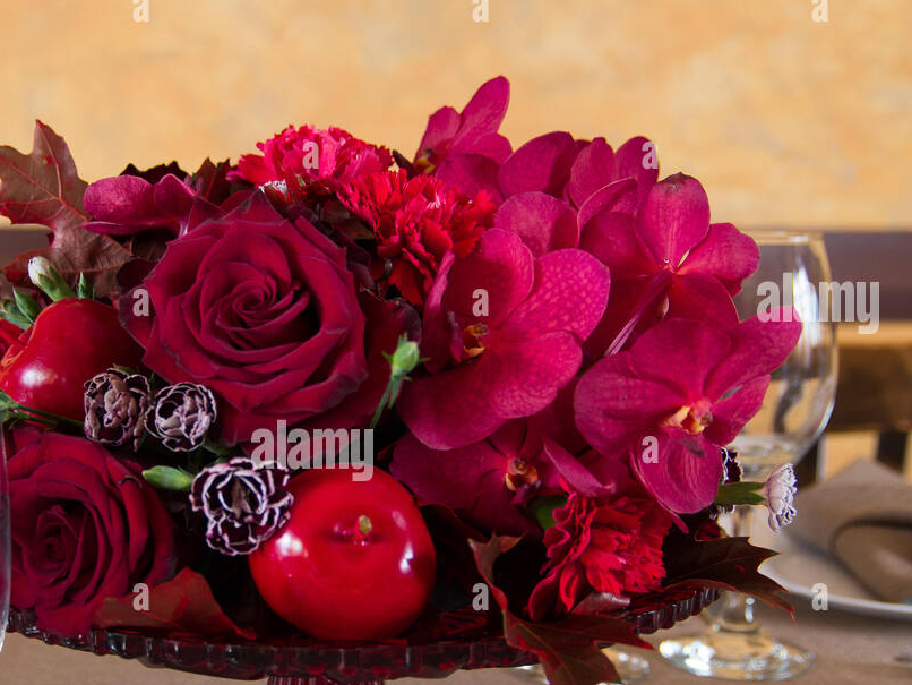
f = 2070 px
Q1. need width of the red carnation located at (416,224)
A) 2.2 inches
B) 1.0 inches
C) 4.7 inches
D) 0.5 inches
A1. A) 2.2 inches

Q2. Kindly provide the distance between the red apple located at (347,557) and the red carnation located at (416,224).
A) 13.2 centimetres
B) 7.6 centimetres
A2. A) 13.2 centimetres

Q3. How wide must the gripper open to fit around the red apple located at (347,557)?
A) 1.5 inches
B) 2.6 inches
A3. B) 2.6 inches

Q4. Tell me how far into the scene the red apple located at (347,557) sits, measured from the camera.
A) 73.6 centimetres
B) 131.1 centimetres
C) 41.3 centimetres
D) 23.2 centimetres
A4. A) 73.6 centimetres

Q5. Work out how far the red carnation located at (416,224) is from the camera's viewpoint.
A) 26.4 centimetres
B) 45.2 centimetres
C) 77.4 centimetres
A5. C) 77.4 centimetres

